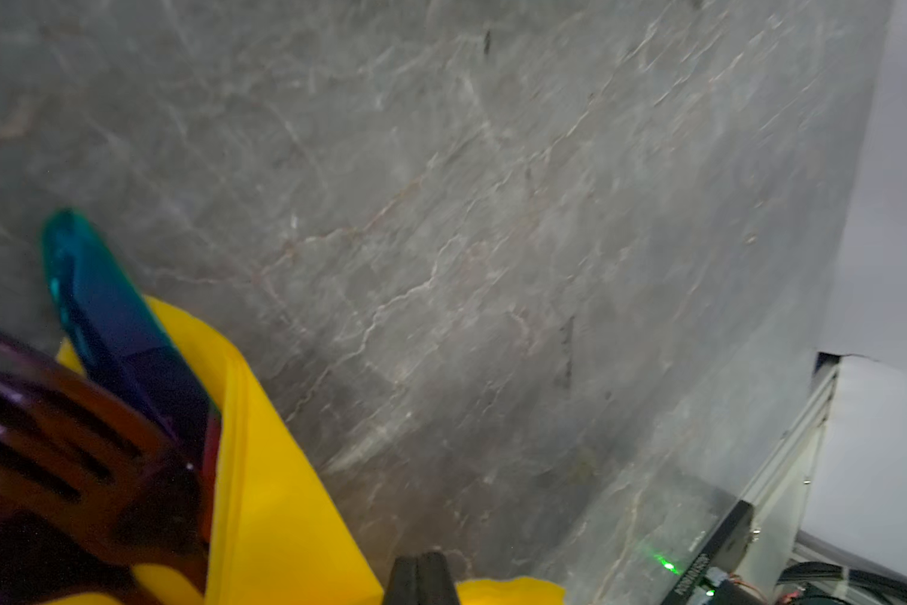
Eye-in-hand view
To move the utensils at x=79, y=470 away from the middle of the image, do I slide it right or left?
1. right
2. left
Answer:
2
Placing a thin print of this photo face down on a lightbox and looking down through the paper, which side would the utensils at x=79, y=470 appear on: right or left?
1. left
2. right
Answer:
2
